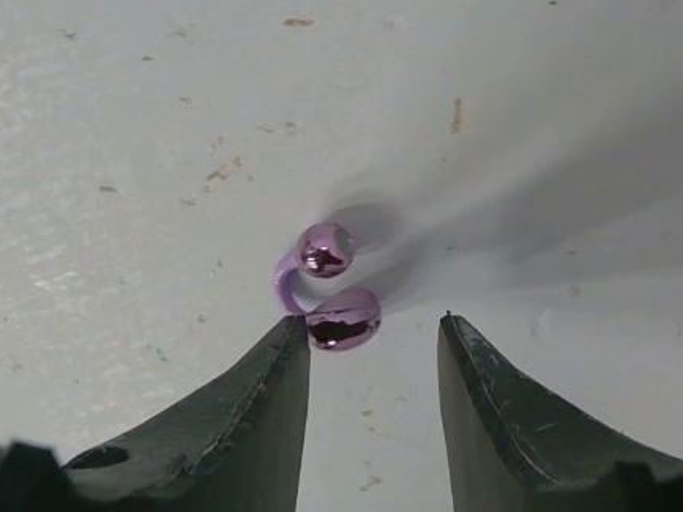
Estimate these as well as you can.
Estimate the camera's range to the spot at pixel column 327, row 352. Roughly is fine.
About 0.17 metres from the camera.

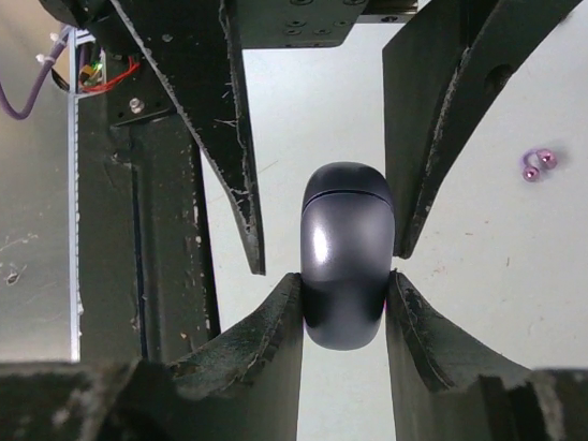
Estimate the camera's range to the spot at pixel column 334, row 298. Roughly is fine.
About 0.13 metres from the camera.

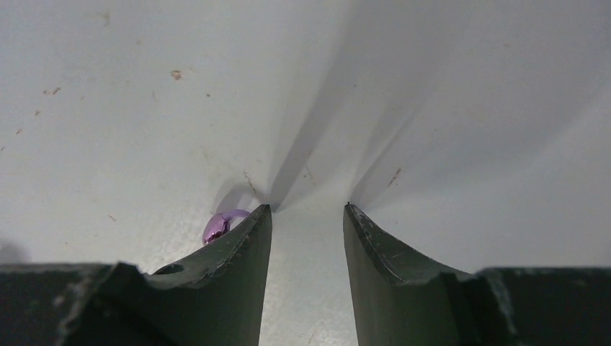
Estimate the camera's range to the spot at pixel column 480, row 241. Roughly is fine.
About 0.15 metres from the camera.

